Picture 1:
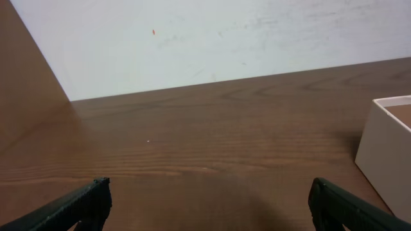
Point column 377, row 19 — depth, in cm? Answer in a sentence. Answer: The z-distance from the camera to point column 377, row 19 is 49.8 centimeters.
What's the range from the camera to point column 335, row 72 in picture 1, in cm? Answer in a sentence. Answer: Point column 335, row 72 in picture 1 appears at a camera distance of 53.9 centimeters.
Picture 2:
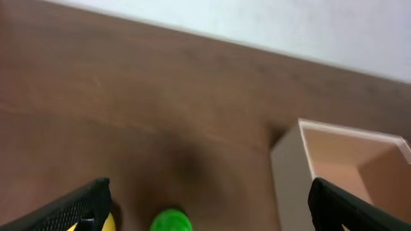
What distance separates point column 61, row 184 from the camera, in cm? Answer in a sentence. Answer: The camera's distance to point column 61, row 184 comes out to 28.0 centimeters.
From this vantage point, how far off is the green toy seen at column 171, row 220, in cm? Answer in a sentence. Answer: The distance from the camera to the green toy seen at column 171, row 220 is 25.8 centimeters.
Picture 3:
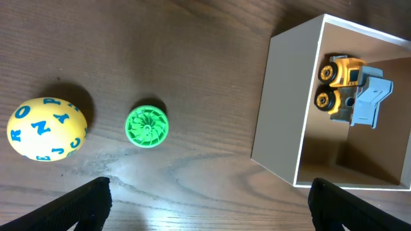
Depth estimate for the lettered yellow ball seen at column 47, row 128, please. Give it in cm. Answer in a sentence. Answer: The lettered yellow ball seen at column 47, row 128 lies at roughly 18.9 centimeters from the camera.
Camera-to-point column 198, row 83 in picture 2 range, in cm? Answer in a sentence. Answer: The picture puts point column 198, row 83 in picture 2 at a depth of 46.0 centimeters.
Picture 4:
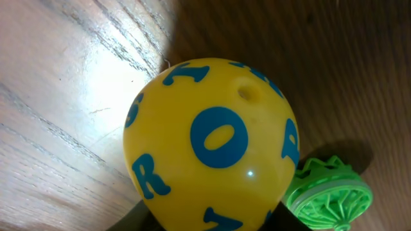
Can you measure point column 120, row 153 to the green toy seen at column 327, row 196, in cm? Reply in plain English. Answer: Straight-line distance, point column 120, row 153 to the green toy seen at column 327, row 196: 12.7 centimeters.
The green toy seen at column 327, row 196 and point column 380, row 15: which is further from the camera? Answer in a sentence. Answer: Given the green toy seen at column 327, row 196 and point column 380, row 15, the farther one from the lens is the green toy seen at column 327, row 196.
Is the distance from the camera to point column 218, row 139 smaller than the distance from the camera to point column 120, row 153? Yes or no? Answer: Yes
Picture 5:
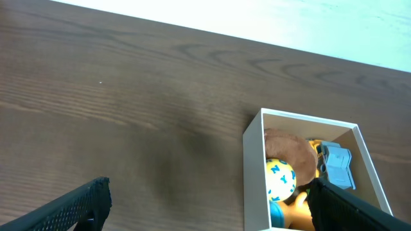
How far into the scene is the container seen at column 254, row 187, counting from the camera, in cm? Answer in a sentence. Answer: The camera is separated from the container seen at column 254, row 187 by 32.2 centimeters.
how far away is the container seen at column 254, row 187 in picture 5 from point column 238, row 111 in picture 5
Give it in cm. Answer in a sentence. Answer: Between point column 238, row 111 in picture 5 and the container seen at column 254, row 187 in picture 5, the distance is 19.5 centimeters.
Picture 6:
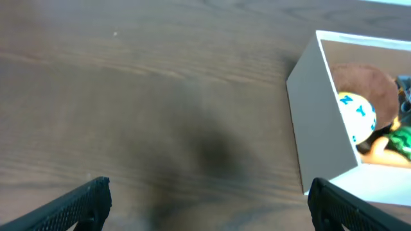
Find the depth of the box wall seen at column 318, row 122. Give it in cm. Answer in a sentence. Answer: The camera's distance to the box wall seen at column 318, row 122 comes out to 23.6 centimeters.
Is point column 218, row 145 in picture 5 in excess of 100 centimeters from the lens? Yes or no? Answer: No
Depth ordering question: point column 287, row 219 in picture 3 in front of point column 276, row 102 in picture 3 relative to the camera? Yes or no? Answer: No
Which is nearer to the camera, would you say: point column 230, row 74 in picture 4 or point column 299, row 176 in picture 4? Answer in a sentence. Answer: Comparing point column 230, row 74 in picture 4 with point column 299, row 176 in picture 4, the nearer to the camera is point column 230, row 74 in picture 4.
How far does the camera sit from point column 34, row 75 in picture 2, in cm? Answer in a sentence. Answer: From the look of it, point column 34, row 75 in picture 2 is 38.1 centimeters from the camera.
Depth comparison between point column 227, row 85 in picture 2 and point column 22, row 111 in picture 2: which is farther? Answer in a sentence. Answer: Out of point column 227, row 85 in picture 2 and point column 22, row 111 in picture 2, the one further from the camera is point column 227, row 85 in picture 2.
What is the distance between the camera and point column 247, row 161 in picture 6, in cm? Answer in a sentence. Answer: From where the picture was taken, point column 247, row 161 in picture 6 is about 27.2 centimeters away.
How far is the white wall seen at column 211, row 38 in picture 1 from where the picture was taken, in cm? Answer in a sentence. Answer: Looking through the camera, the white wall seen at column 211, row 38 in picture 1 is about 55.0 centimeters away.
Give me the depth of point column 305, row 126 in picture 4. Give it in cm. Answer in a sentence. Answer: The distance from the camera to point column 305, row 126 in picture 4 is 12.2 centimeters.
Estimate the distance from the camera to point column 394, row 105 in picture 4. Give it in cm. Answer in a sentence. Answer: Measured from the camera, point column 394, row 105 in picture 4 is 11.7 centimeters away.
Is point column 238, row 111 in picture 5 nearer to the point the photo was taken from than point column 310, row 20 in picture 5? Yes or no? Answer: Yes
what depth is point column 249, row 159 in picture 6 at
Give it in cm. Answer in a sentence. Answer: Point column 249, row 159 in picture 6 sits 27.3 centimeters from the camera.
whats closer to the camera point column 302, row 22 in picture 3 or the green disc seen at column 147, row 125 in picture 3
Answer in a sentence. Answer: Looking at point column 302, row 22 in picture 3 and the green disc seen at column 147, row 125 in picture 3, what sits nearer the lens is the green disc seen at column 147, row 125 in picture 3.
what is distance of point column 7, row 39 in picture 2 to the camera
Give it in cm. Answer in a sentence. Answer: Seen from the camera, point column 7, row 39 in picture 2 lies at a depth of 42.0 centimeters.
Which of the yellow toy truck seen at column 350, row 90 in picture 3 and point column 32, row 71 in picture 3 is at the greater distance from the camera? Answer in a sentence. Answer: Checking the yellow toy truck seen at column 350, row 90 in picture 3 against point column 32, row 71 in picture 3, the farther from the camera turns out to be the yellow toy truck seen at column 350, row 90 in picture 3.
